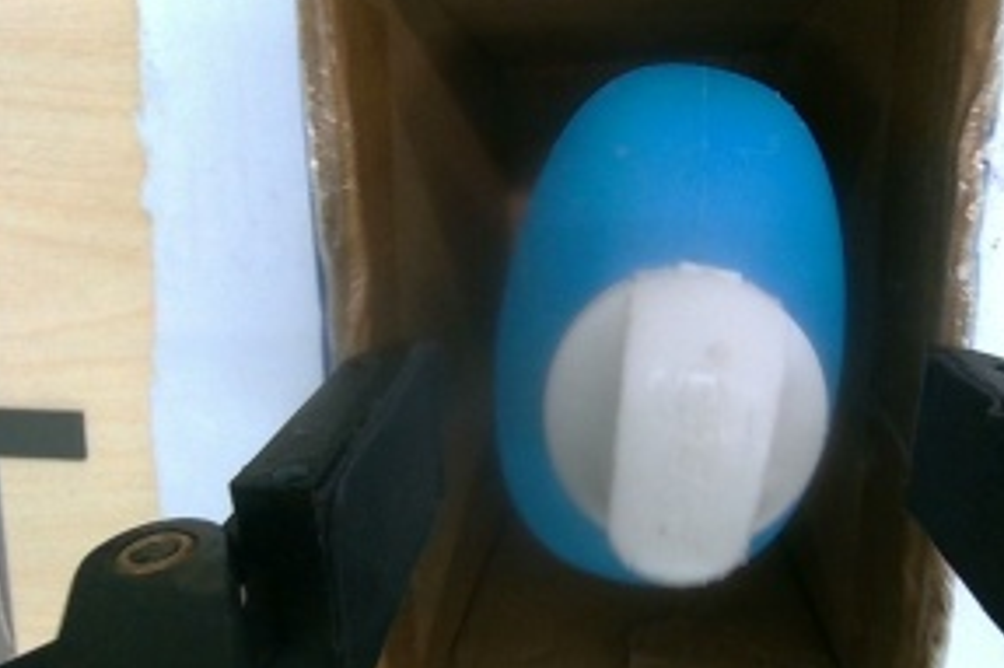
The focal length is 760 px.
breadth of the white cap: 0.03 m.
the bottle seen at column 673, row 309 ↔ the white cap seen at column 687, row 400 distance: 0.01 m.
